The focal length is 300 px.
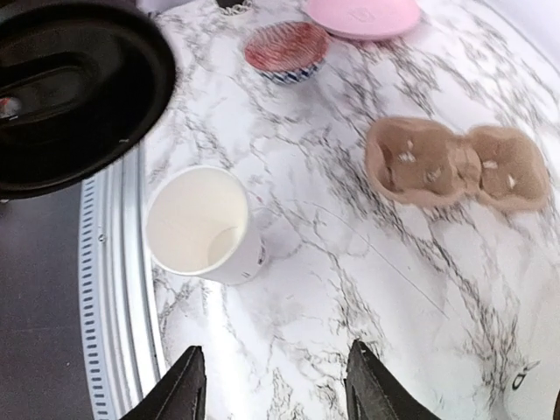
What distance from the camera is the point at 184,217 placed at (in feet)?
0.840

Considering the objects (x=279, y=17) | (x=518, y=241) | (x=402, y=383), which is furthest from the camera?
(x=279, y=17)

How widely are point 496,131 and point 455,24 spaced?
29.4 cm

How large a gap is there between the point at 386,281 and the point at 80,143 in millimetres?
271

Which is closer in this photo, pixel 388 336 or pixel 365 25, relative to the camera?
pixel 388 336

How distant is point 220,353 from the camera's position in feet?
0.905

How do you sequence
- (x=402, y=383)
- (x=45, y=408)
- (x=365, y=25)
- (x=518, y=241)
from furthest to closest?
(x=365, y=25) → (x=45, y=408) → (x=518, y=241) → (x=402, y=383)

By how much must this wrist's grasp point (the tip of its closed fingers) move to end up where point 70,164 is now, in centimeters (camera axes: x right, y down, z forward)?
(-8.2, -6.9, 0.7)

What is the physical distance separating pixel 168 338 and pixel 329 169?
25.8 centimetres

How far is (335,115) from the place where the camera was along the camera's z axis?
0.364 metres

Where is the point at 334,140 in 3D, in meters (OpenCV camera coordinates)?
(0.074, -0.081, 0.350)

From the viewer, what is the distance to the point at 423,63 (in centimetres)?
37.7

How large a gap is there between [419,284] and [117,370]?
346mm

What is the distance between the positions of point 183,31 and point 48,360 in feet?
2.108

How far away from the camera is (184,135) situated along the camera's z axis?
40.3 cm

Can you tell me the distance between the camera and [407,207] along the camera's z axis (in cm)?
29.8

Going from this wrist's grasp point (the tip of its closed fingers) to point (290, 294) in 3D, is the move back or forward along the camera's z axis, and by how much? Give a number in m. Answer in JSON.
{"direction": "forward", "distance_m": 0.194}

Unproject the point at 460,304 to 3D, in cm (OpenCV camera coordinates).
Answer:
(18.4, 9.4, 24.7)

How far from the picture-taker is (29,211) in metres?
0.428

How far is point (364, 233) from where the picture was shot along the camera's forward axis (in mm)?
297

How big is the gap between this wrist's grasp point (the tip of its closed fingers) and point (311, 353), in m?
0.190

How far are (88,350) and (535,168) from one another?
566 millimetres

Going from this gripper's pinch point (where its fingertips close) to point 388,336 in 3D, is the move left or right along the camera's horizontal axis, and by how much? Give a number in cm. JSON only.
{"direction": "right", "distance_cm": 10.8}

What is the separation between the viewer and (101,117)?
102mm

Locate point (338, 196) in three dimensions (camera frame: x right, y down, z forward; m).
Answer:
(0.070, -0.013, 0.320)

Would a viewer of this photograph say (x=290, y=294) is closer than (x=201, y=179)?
No
